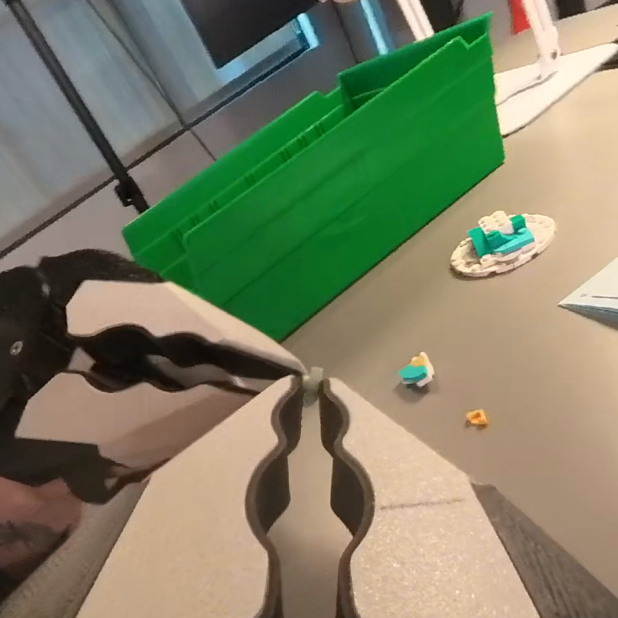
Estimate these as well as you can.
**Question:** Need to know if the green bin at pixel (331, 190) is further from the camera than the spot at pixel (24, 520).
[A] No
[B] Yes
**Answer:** [B] Yes

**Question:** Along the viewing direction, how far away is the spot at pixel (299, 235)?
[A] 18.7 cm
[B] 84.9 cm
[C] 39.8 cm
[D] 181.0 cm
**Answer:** [C] 39.8 cm

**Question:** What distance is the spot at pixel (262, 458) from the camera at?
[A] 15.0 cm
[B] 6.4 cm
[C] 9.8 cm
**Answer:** [C] 9.8 cm

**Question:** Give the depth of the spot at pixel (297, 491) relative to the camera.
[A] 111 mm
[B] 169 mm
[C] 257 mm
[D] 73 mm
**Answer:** [C] 257 mm

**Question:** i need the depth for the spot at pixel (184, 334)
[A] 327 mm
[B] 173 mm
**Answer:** [B] 173 mm

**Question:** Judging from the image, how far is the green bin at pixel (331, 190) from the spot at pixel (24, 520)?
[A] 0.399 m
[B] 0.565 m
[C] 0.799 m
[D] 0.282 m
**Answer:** [D] 0.282 m

